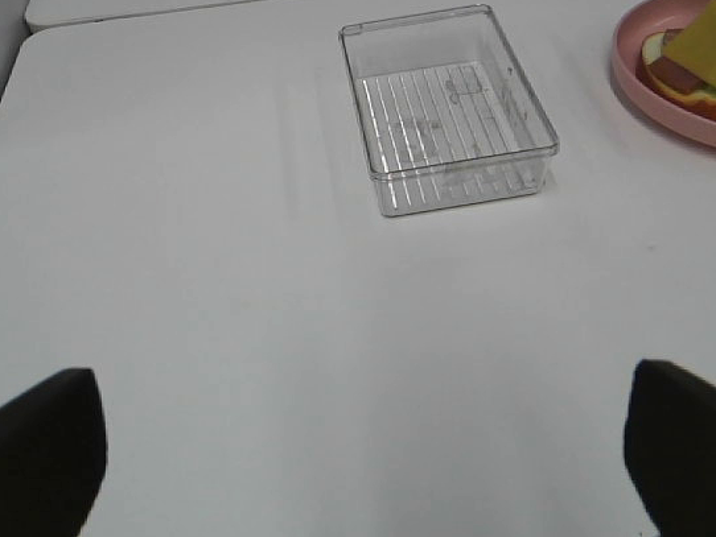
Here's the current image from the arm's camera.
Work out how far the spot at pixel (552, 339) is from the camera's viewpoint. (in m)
0.409 metres or so.

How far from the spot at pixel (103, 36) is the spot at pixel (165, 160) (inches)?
My estimate is 8.5 inches.

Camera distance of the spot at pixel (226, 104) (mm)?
The depth is 580 millimetres.

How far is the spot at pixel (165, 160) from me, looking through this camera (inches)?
It's 21.3 inches away.

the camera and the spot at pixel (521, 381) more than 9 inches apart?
yes

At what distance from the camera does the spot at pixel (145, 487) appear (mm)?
Its depth is about 373 millimetres.

